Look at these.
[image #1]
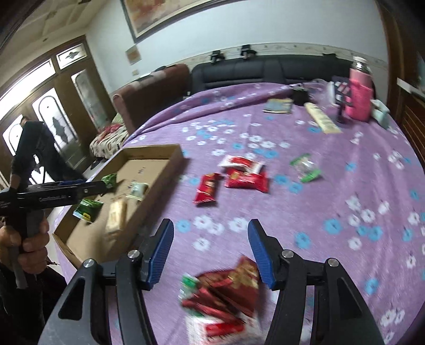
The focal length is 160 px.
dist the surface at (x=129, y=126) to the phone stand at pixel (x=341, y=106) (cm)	156.4
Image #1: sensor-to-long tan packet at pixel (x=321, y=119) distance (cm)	30.7
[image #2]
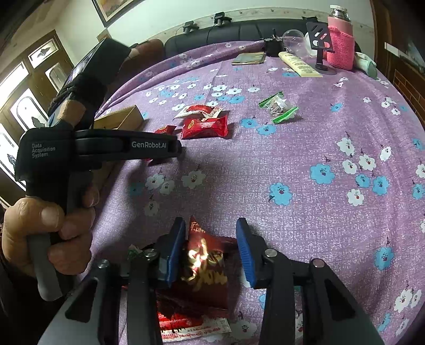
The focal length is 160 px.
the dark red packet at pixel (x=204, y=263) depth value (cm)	9.0
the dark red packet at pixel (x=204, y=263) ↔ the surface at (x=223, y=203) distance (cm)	6.3
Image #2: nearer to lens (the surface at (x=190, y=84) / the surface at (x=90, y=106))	surface at (x=90, y=106)
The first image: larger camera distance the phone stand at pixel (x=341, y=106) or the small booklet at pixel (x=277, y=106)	small booklet
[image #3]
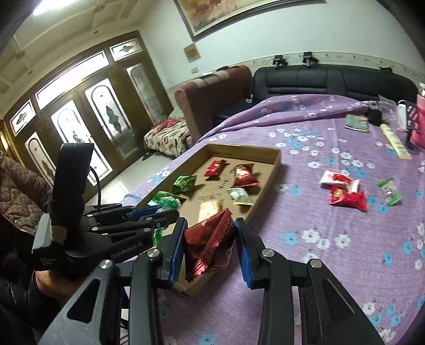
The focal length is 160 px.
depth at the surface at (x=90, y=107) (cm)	210.5
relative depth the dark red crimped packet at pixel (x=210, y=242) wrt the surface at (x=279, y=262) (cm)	2.5
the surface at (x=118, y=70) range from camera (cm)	221.9
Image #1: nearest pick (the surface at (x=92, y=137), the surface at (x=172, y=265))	surface at (x=172, y=265)
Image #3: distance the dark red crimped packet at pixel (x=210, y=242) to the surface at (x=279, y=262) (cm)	4.2
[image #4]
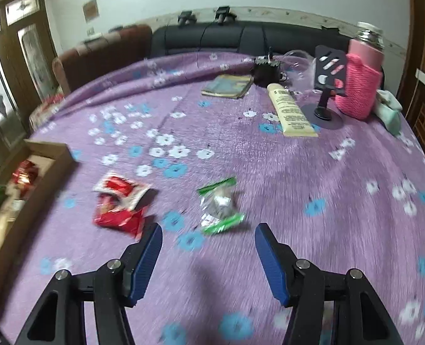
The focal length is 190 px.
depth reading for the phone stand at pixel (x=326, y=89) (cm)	25.0
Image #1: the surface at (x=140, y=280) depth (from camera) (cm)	6.1
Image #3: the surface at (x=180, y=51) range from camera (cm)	204.8
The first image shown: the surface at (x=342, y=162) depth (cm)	22.3
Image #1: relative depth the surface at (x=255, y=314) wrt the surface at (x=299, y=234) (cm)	-5.1
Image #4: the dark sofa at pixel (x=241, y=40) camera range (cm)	108.4
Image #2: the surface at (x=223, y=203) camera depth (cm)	14.5
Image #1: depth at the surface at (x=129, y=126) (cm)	135.1
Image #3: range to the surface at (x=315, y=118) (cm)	41.3
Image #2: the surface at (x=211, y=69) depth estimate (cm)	36.1
